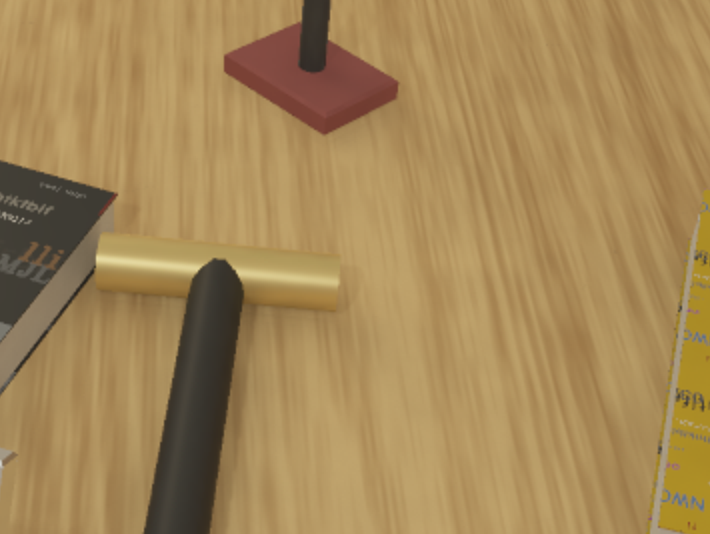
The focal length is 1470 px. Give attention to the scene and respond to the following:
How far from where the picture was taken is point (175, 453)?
580 mm

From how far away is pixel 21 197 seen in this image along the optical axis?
27.21 inches

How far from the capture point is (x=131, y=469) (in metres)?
0.604

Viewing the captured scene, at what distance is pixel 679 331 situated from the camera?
69.9 centimetres

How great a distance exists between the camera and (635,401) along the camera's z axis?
662 mm

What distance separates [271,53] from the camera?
83.4cm

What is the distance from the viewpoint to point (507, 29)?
910mm
